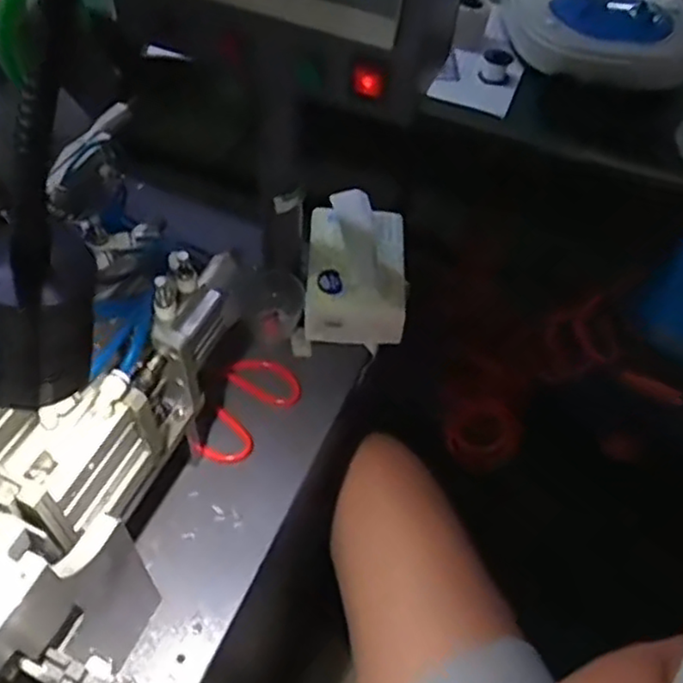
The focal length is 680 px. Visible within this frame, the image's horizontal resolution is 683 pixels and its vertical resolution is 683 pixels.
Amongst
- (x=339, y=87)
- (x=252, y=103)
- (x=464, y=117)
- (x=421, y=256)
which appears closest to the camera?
(x=339, y=87)

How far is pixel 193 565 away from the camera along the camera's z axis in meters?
0.53

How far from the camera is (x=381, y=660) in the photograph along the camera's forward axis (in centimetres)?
63.3

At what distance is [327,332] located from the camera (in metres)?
0.65

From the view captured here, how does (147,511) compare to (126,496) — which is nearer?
(126,496)

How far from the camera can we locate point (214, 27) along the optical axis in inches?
18.12

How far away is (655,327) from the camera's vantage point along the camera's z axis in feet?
2.74

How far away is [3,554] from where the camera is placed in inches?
14.16

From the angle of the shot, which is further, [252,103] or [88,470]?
[252,103]

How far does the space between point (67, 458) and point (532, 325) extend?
103.8cm

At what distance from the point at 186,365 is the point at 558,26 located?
1.684ft

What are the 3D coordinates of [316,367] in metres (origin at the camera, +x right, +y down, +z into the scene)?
(-0.024, 0.024, 0.654)

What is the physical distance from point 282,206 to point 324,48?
18.0 cm

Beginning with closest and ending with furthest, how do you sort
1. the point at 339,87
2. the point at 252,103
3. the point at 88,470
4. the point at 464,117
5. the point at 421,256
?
the point at 88,470
the point at 339,87
the point at 252,103
the point at 464,117
the point at 421,256

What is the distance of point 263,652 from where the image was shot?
3.352 feet

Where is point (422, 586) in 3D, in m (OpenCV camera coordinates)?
(0.073, 0.221, 0.637)

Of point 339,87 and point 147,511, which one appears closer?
point 339,87

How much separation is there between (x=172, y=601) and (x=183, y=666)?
0.04m

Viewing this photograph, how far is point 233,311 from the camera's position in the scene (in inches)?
25.33

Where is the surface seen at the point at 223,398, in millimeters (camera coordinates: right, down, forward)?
(-106, 51, 617)

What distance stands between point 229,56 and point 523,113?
32.4cm

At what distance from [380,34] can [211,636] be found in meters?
0.43

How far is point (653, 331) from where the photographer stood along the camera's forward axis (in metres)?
0.85
